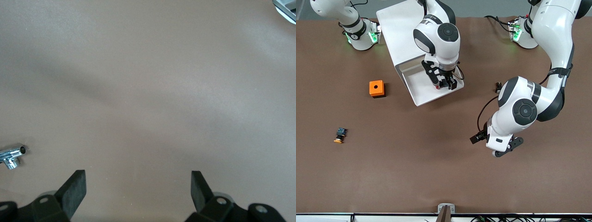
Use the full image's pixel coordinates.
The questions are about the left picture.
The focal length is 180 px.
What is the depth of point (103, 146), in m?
0.355
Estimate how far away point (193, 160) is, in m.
0.386
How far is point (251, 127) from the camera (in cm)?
38.0
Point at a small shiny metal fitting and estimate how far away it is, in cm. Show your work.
Location: (11, 156)
Opposite edges: (11, 147), (15, 167)
Apparent size = sqrt((15 - 11)**2 + (167 - 147)**2) = 20 px
Physical size ~ 3.8 cm
Depth = focal length * physical size / apparent size = 180 * 3.8 / 20 = 34.2 cm
